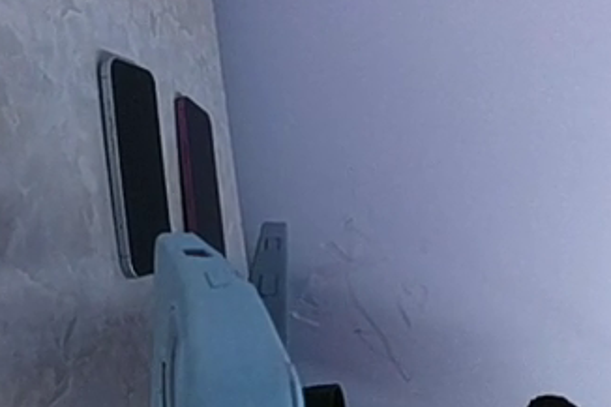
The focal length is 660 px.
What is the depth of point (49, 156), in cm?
35.4
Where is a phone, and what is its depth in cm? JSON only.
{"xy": [128, 85], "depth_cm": 44.2}
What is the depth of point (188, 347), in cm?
7.7
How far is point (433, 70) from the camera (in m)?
0.713
